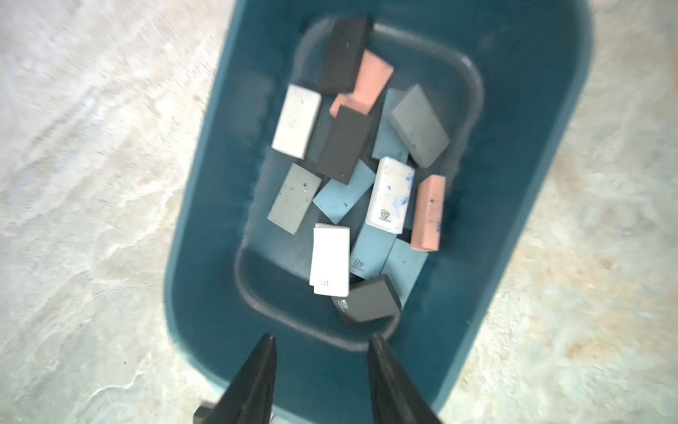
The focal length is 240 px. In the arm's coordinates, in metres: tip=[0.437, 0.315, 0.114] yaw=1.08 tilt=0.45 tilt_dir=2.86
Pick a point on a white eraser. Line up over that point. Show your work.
White eraser: pixel (329, 260)
Spot straight below the gripper: (335, 287)
Offset right in the picture ≈ -0.004 m
Offset up in the picture ≈ 0.017 m
Picture right, in the arm's axes = (cos(yaw), sin(yaw)) = (cos(1.08), sin(1.08)) = (0.471, 0.882)
Picture up, in the arm's axes = (-sin(yaw), cos(yaw)) = (-0.882, 0.471)
Move = offset right × picture right + offset up × picture up = -0.004 × (0.471, 0.882) + 0.017 × (-0.882, 0.471) = (-0.017, 0.004) m
New position = tip + move = (0.437, 0.315) + (-0.017, 0.004) = (0.420, 0.319) m
Distance to move = √((-0.017)² + 0.004²) = 0.017 m
Lined up before moving (within 0.02 m)? 0.017 < 0.02, so yes
